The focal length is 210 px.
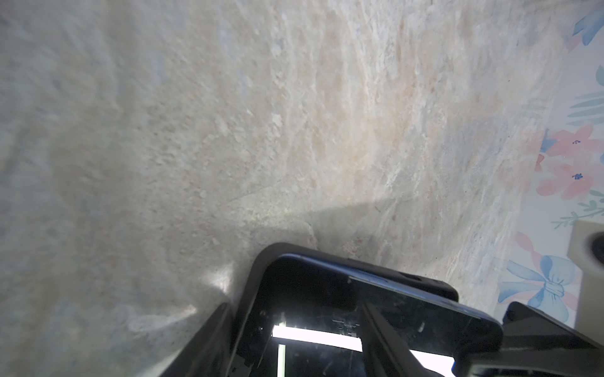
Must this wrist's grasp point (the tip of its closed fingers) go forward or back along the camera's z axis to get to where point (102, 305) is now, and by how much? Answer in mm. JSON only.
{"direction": "back", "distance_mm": 24}

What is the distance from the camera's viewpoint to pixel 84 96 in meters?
0.06

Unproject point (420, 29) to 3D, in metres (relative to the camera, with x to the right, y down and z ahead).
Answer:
(0.080, -0.099, 0.136)

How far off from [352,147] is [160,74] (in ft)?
0.31

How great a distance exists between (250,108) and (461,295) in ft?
1.30

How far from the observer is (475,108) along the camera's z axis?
210 millimetres

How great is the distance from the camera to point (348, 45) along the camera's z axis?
10.6 cm

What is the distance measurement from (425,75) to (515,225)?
1.620 ft

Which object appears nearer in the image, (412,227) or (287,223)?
(287,223)

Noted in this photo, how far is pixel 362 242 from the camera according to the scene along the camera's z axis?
14.7 centimetres

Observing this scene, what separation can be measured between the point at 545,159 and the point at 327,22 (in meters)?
0.66

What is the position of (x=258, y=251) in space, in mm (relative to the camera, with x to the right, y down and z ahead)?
(-18, 26, 100)

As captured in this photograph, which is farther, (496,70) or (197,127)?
(496,70)

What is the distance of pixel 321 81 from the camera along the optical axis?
0.10m

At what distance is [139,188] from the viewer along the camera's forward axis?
0.07 meters

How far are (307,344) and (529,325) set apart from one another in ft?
0.51

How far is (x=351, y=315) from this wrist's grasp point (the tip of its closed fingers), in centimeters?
3.0

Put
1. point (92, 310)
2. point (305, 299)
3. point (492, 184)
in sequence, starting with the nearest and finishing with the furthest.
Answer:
point (92, 310), point (305, 299), point (492, 184)

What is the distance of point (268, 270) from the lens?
3.55 inches

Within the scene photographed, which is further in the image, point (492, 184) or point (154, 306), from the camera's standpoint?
point (492, 184)

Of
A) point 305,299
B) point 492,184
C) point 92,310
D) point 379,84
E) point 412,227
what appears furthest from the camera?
point 492,184

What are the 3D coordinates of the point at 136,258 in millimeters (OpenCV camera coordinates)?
(-55, 21, 73)

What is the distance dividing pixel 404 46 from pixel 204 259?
0.520ft

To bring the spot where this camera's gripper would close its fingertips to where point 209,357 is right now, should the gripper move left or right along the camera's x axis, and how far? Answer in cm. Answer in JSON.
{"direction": "left", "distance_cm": 2.7}

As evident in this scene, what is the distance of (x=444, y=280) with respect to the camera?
0.852ft

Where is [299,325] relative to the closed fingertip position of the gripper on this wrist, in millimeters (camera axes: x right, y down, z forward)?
(3, 7, 4)

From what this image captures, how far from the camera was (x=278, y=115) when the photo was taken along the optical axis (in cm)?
9.2
